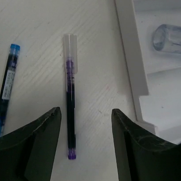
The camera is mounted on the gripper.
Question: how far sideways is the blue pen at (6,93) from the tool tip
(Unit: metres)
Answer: Approximately 0.082 metres to the left.

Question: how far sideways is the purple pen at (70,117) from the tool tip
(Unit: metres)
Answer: Approximately 0.019 metres to the left.

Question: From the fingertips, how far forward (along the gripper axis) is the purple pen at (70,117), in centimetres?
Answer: Roughly 2.1 centimetres ahead of the tips.

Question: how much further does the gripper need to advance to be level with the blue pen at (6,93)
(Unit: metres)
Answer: 0.029 metres or so.

